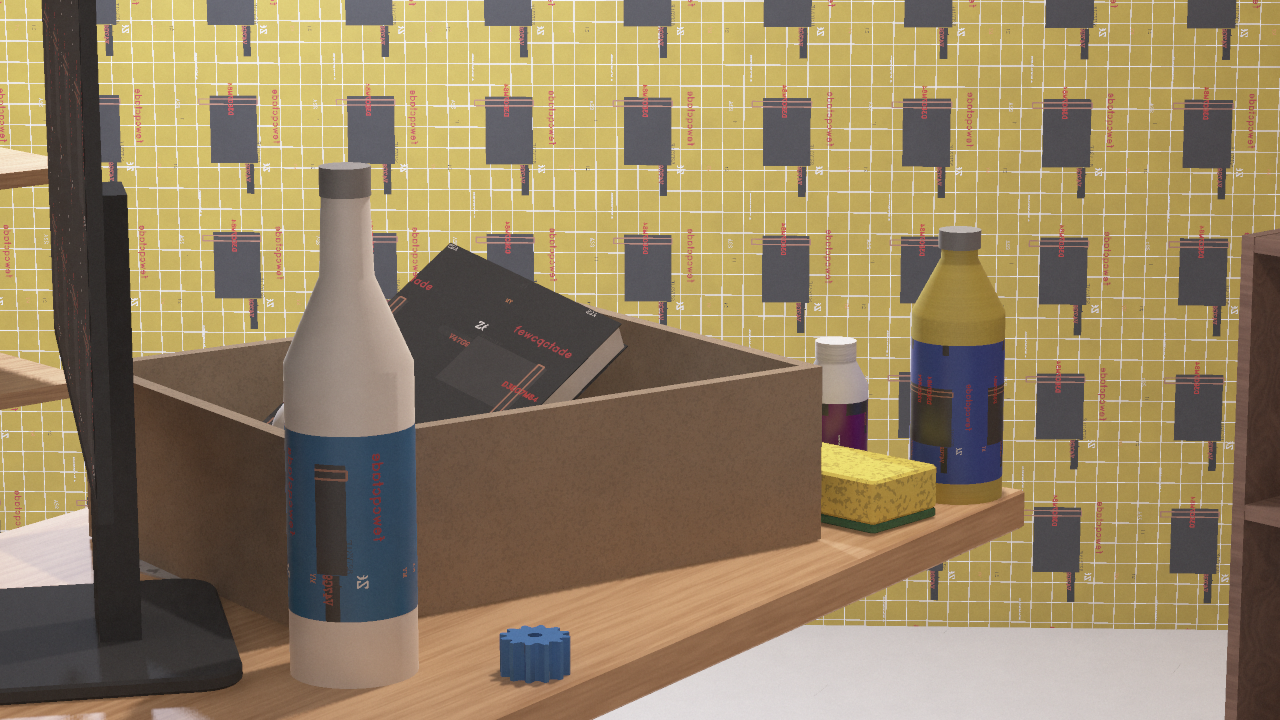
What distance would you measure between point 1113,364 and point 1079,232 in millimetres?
214

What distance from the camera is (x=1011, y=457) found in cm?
511.0

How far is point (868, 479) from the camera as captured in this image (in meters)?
2.25

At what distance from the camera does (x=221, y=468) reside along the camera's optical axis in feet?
6.81

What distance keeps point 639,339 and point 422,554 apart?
37.1 cm

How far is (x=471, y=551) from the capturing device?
6.787 feet

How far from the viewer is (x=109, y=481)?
170.6 centimetres

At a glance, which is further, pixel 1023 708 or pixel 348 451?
pixel 1023 708

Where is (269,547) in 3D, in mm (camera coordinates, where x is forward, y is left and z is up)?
(2037, 230, -116)

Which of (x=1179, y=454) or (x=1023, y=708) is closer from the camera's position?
(x=1023, y=708)

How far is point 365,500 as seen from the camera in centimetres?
188.8

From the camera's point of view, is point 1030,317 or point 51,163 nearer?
point 51,163

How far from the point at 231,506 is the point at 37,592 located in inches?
5.30

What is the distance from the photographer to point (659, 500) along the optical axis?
215.0 centimetres

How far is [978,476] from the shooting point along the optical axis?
233.2 centimetres

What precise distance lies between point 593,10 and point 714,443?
2896 millimetres

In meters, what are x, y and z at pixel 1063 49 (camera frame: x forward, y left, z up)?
(4.979, -0.642, 0.471)
